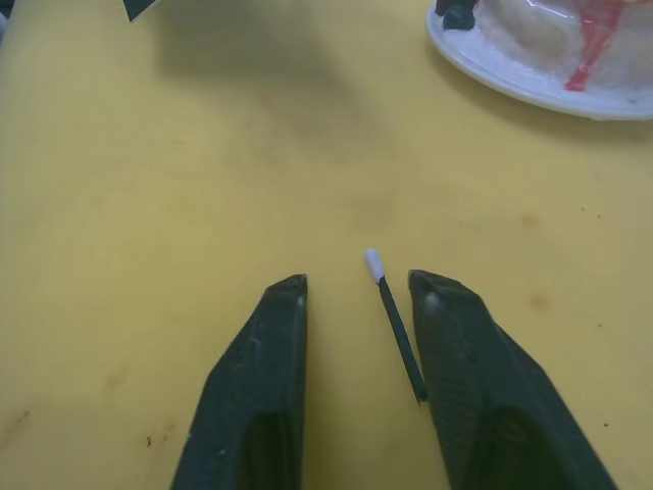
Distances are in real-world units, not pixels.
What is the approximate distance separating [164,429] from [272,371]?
0.037m

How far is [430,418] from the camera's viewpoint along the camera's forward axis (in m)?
0.089

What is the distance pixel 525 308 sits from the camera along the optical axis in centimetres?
10.9

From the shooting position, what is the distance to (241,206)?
0.408 feet

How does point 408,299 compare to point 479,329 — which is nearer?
point 479,329

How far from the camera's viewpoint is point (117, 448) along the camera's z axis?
0.083m

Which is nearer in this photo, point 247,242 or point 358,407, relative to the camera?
point 358,407

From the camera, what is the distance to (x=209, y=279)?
0.354ft

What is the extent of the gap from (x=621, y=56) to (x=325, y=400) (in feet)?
0.535

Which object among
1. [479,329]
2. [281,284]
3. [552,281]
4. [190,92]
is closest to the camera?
[479,329]

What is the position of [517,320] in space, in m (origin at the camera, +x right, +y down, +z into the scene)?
(0.052, 0.020, 0.107)

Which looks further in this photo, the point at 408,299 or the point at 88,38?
the point at 88,38

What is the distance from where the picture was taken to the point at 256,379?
64 millimetres

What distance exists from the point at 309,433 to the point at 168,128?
115mm

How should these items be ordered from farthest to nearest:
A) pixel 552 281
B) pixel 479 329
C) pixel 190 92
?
pixel 190 92 > pixel 552 281 > pixel 479 329

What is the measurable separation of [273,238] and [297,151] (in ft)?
0.131

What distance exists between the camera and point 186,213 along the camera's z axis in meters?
0.121

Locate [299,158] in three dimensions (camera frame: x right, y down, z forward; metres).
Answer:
(-0.009, -0.030, 0.140)

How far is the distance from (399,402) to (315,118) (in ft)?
0.352

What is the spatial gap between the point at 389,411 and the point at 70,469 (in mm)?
66

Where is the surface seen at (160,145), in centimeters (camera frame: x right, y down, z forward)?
(-5.7, -3.5, 13.9)

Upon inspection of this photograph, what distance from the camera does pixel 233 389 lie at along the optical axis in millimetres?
63

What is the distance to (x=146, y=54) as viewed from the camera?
0.175 m
